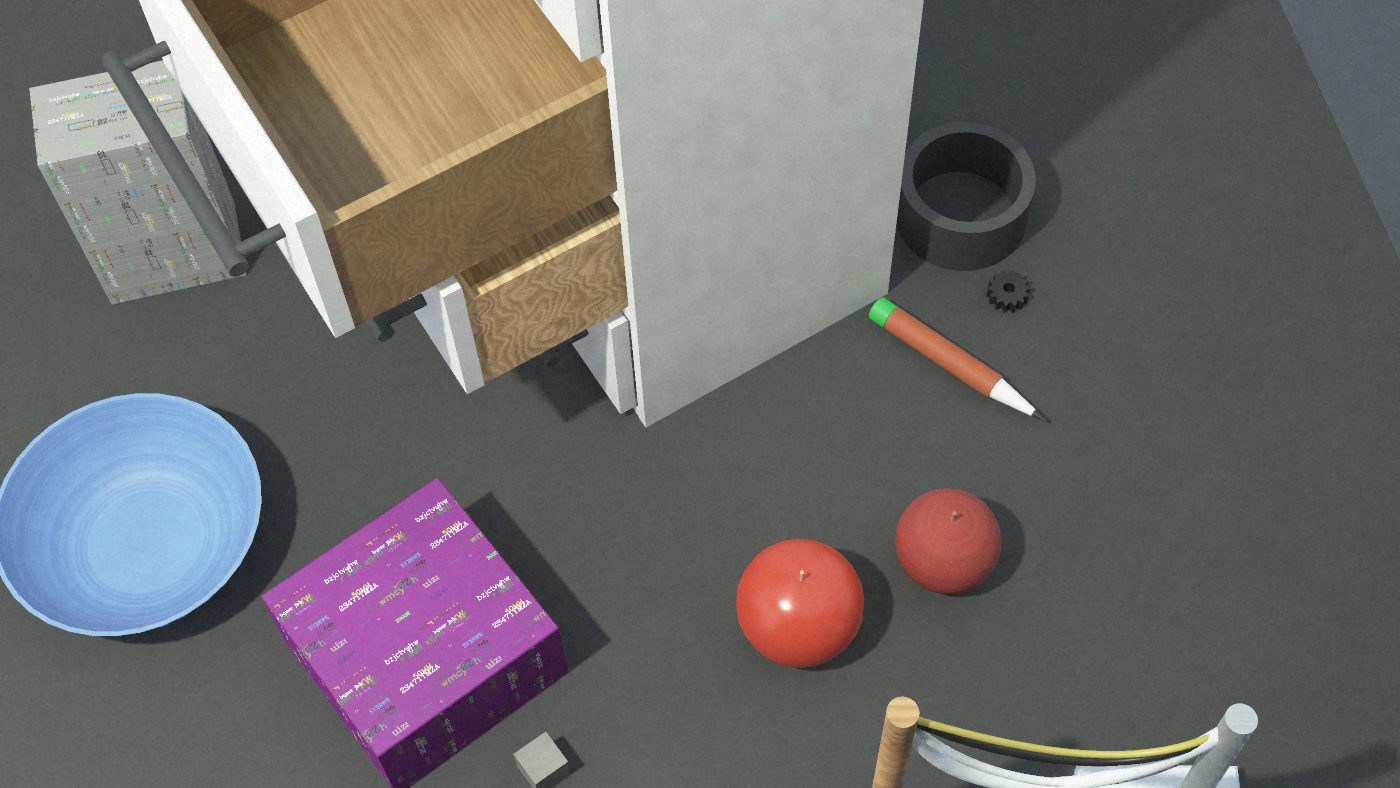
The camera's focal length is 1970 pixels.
Judging by depth only, is the box near (418, 634) nearer to the viewer than the gear near (1011, 286)? Reply YES or NO. YES.
From where the camera sits, does the marker near (948, 355) lie nearer than pixel (517, 124)? Reply YES or NO. NO.
If I'm looking through this camera, how far away is pixel (718, 127)? 1.09 m.
Tell me which of pixel (412, 253) and pixel (265, 764) is more distant from the lens. Pixel (265, 764).
Can you estimate how far the gear near (1011, 286) is from the marker near (948, 355)? 0.08 m.
Let me know the depth of pixel (852, 279). 1.33 m.
how far is pixel (517, 124) from the box near (418, 634) in real life 0.33 m.
depth of pixel (941, 559) 1.22 m.
